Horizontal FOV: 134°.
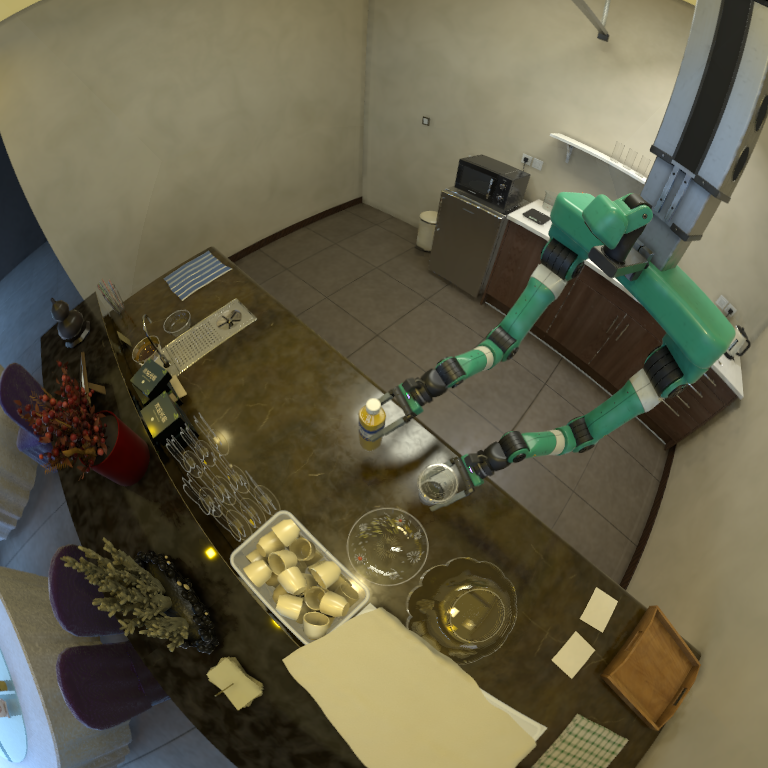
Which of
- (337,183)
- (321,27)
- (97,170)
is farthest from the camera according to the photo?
(337,183)

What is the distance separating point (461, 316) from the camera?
2634 mm

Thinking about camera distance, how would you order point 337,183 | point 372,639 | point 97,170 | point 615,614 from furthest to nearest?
point 337,183 > point 97,170 > point 615,614 > point 372,639

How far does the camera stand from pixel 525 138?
1.926 m

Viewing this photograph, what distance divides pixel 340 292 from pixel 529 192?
1849 mm

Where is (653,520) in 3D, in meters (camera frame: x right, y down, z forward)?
(1.890, 0.957, 1.619)

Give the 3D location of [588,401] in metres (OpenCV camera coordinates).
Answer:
(1.604, 0.137, 2.237)

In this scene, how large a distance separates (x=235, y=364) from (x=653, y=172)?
1366mm

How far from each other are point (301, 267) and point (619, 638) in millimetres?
3350

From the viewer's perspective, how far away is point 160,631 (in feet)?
1.263

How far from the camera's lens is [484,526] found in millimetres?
891

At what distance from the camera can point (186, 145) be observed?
1.777 m

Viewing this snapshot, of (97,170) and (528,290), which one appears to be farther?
(97,170)

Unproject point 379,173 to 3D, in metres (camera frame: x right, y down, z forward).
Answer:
(-0.051, -2.390, 3.212)

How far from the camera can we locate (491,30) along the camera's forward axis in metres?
1.358

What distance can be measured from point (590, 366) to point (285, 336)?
2235 millimetres

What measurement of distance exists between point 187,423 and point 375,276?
7.497 ft

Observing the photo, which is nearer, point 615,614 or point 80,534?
point 80,534

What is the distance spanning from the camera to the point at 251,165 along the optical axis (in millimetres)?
2351

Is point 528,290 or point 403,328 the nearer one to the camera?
point 528,290

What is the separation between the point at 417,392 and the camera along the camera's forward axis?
0.774 metres

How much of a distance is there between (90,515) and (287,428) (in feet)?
2.388

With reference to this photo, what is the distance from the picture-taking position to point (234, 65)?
151.1 centimetres
